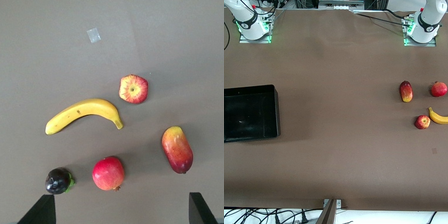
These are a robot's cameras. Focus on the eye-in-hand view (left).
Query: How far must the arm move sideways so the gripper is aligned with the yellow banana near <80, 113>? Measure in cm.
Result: About 12.5 cm left.
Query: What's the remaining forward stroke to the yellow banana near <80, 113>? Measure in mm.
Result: Approx. 373 mm.
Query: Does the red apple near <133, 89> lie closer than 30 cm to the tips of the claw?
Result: no
